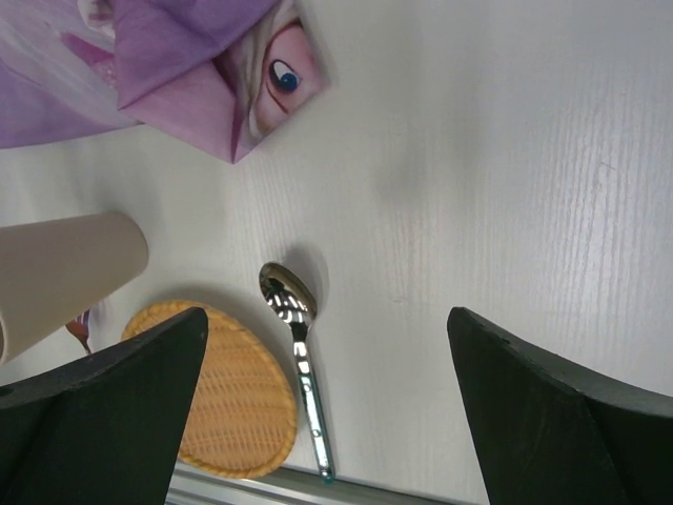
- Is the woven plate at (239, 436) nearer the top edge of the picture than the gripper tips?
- no
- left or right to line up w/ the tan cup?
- left
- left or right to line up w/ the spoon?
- left
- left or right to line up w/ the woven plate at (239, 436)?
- left
